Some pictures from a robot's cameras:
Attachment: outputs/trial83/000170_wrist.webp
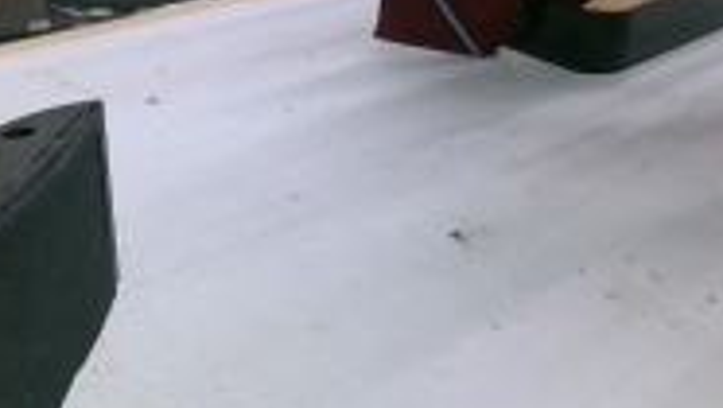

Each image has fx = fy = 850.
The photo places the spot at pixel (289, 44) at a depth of 0.409 m.
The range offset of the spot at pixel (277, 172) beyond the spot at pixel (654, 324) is 0.068 m.
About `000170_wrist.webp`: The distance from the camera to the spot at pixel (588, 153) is 0.318 m.
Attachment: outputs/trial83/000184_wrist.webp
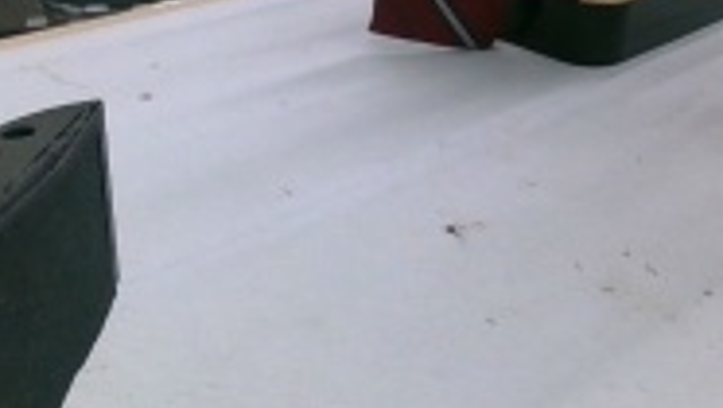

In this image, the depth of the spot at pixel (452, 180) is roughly 0.293 m.
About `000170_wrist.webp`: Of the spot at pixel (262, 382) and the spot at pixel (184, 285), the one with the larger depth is the spot at pixel (184, 285).
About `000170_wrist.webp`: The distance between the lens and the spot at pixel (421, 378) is 0.214 m.
